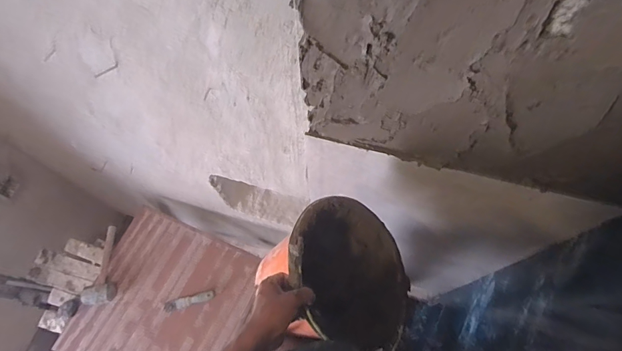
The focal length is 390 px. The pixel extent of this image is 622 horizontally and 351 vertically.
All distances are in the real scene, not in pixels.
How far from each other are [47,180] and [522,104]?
194.3cm

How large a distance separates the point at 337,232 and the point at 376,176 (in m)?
0.148

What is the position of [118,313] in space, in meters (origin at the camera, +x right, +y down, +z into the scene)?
(-0.732, 0.525, 1.477)

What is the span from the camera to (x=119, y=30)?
2.139 ft

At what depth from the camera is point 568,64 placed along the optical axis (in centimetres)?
46.0

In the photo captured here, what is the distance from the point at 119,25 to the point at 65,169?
145.4 centimetres

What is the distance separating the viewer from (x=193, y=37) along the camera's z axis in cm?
61.6

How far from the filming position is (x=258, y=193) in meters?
1.585

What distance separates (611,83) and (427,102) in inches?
8.69

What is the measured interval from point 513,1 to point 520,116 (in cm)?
21.1

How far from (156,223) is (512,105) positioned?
1.434 metres

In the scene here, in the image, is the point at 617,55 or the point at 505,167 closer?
the point at 617,55

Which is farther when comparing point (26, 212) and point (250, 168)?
point (26, 212)

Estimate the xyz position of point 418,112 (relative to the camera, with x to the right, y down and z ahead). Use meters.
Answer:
(0.173, -0.102, 0.624)

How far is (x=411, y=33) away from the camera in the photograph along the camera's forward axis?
47.9 cm

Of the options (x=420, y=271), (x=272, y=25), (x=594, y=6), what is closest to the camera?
(x=594, y=6)

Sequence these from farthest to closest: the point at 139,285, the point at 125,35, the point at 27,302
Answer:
the point at 27,302 → the point at 139,285 → the point at 125,35

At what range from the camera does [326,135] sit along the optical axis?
760 millimetres

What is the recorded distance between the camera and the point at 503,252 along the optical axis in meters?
1.089

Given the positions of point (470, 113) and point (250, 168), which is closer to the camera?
point (470, 113)

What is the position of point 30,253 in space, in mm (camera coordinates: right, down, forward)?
(-1344, 373, 1848)

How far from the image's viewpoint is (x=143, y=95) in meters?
0.877

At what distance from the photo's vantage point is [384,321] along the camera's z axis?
0.715 m
